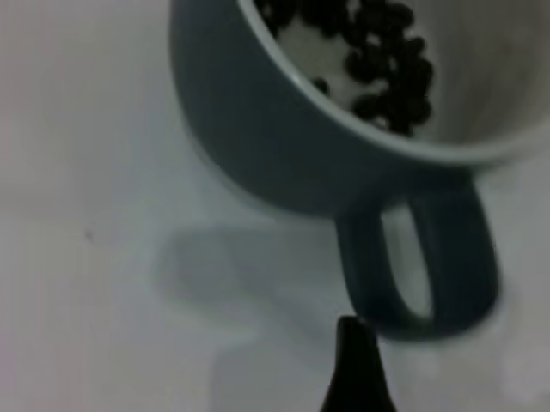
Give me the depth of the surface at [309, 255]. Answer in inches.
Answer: Around 7.1 in
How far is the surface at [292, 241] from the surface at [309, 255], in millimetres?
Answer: Around 8 mm
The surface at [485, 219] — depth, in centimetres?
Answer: Around 19.0 cm
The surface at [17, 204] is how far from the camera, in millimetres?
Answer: Around 162 mm
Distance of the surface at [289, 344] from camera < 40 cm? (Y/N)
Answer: Y
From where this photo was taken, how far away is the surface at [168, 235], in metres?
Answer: Around 0.171 m
